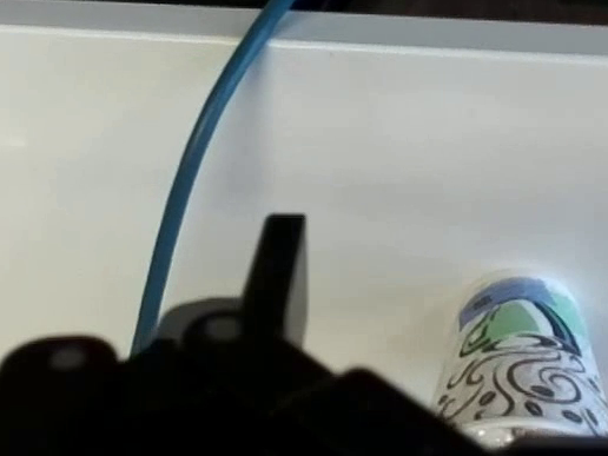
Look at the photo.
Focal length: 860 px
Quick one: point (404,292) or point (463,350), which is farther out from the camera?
point (404,292)
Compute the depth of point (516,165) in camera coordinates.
0.375 m
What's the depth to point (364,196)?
0.400 m
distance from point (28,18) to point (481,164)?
0.216 m
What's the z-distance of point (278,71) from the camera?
0.375 m
